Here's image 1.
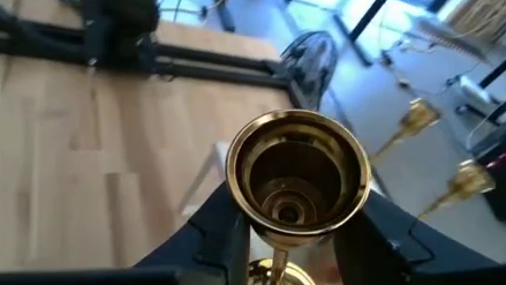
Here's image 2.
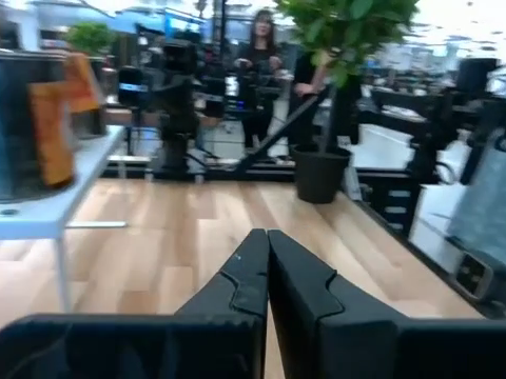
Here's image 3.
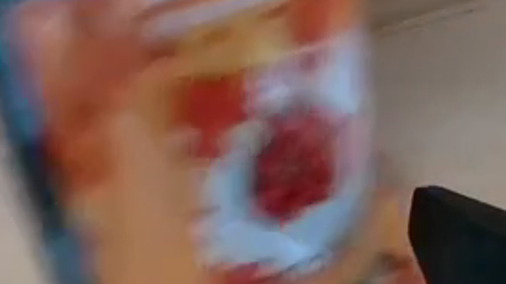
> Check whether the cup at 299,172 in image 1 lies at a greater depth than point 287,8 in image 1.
nope
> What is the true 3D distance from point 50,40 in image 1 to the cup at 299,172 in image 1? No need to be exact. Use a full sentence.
Going straight from point 50,40 in image 1 to the cup at 299,172 in image 1 covers 63 cm.
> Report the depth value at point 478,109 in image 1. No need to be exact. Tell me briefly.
The depth of point 478,109 in image 1 is 345 cm.
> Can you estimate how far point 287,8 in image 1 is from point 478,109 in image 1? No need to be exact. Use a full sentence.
The distance of point 478,109 in image 1 from point 287,8 in image 1 is about 204 cm.
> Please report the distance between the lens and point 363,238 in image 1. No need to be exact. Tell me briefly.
Point 363,238 in image 1 is at a depth of 8 cm.
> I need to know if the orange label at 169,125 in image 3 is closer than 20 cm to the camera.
yep
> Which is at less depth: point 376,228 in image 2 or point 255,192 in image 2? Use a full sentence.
Between point 376,228 in image 2 and point 255,192 in image 2, the one closer to the camera is point 376,228 in image 2.
